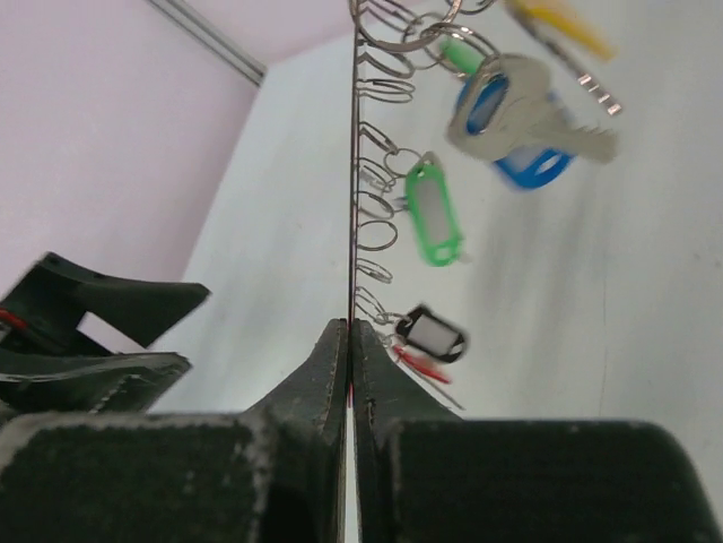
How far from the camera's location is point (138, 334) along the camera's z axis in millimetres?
371

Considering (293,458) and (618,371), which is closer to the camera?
(293,458)

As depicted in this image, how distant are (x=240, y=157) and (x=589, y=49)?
1.862 feet

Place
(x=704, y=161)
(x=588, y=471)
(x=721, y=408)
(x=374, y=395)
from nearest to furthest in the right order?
1. (x=588, y=471)
2. (x=374, y=395)
3. (x=721, y=408)
4. (x=704, y=161)

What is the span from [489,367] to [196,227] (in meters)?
0.67

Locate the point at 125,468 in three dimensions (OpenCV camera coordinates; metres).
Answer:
(-0.016, 0.013, 0.032)

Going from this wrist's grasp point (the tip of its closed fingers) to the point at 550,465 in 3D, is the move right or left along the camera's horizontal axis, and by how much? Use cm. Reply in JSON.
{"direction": "right", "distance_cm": 1.6}

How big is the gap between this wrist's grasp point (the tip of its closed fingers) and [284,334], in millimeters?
432

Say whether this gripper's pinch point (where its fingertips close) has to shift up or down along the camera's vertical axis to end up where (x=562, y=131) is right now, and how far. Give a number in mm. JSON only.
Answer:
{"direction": "up", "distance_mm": 75}

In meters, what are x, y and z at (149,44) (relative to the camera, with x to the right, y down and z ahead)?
(-0.357, -0.382, 0.808)

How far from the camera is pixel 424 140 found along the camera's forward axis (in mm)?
534

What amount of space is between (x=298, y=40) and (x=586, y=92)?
54.9 centimetres

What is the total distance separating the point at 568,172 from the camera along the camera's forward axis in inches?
15.82

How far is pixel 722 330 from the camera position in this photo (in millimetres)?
292

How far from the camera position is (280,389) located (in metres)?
0.09

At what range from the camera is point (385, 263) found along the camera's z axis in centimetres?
50.3

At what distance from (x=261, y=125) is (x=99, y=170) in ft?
0.89

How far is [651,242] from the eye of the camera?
1.110 ft

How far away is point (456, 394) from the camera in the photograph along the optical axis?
0.39 metres

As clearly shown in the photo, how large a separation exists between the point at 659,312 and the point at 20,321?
1.369 ft

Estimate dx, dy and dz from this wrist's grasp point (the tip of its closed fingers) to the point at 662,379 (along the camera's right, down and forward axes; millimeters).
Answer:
(190, 49, 154)

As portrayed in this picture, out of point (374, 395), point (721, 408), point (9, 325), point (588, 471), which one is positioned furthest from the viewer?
point (9, 325)

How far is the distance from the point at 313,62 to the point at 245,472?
82.7cm

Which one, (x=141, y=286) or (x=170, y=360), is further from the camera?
(x=141, y=286)

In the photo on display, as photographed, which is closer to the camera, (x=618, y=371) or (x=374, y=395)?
(x=374, y=395)

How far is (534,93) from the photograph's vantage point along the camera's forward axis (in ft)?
0.62

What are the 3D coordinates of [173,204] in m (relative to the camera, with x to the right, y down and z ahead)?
(-0.335, -0.120, 0.858)
